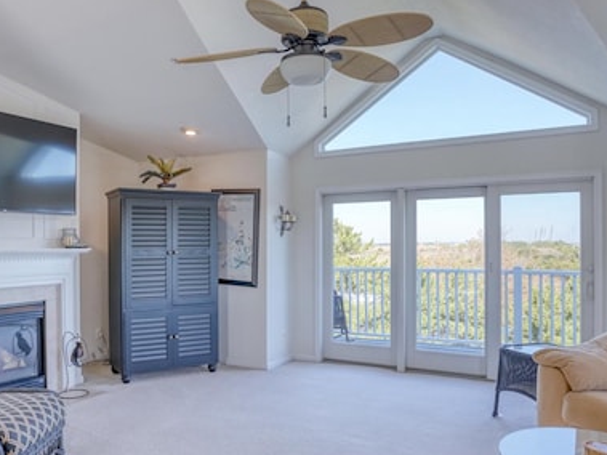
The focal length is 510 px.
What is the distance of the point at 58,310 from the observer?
4.59 metres

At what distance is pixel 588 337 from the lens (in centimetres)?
484

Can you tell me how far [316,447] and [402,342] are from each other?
241 centimetres

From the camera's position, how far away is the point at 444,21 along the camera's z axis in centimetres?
489

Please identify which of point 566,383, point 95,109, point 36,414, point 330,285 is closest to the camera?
point 36,414

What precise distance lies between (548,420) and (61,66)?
14.4 feet

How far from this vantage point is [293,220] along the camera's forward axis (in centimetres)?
576

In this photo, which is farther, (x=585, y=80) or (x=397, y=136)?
(x=397, y=136)

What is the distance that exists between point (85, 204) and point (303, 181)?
2507 mm

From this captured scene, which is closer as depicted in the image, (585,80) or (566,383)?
(566,383)

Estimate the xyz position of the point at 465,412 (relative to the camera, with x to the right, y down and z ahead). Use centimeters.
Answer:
(129, 150, 415)

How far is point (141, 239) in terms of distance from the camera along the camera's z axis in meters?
4.98

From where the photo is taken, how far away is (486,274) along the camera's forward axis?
5.22 m

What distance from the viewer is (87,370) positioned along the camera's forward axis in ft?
17.2

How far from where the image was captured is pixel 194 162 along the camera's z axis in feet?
19.5

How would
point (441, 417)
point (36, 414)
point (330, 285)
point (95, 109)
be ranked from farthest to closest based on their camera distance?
1. point (330, 285)
2. point (95, 109)
3. point (441, 417)
4. point (36, 414)

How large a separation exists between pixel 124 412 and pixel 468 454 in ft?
8.49

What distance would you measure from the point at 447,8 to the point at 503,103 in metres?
1.19

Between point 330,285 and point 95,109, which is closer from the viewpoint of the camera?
point 95,109

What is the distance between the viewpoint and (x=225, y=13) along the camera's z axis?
12.4 ft

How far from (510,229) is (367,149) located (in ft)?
5.48

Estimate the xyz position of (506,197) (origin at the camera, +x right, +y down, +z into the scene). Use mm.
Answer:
(1973, -281, 5153)

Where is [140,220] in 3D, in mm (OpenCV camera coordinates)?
(-1655, -69, 4983)
